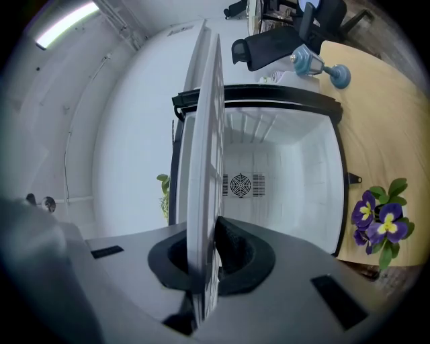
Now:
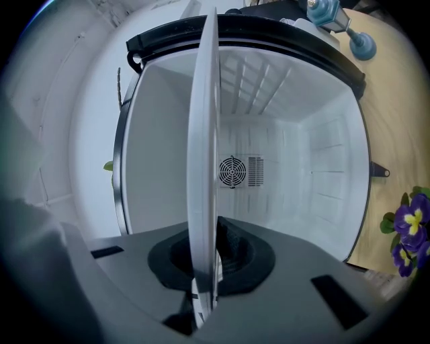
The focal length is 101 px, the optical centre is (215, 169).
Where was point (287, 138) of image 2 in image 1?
[283, 159]
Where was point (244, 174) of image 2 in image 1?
[249, 187]
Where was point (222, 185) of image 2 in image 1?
[233, 195]
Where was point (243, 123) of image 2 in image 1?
[249, 149]
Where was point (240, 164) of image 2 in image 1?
[247, 179]
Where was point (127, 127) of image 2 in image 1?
[182, 157]
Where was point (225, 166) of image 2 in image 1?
[235, 181]
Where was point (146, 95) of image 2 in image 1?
[189, 138]
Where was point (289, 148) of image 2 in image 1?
[285, 166]
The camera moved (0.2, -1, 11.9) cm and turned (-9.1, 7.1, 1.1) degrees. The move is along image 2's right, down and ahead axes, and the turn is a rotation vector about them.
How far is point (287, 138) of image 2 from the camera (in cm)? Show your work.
Match in image 1: (283, 159)
Lens distortion: too large to triangulate
Estimated depth ≈ 29.7 cm
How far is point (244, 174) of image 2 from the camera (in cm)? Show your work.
Match in image 1: (249, 187)
Lens distortion: small
With the camera's turn undone = (249, 187) rotated by (9.1, -7.1, -1.1) degrees = (235, 170)
Disparity in x = 235 - 244 = -9 px, too small to triangulate
Estimated depth ≈ 30.4 cm
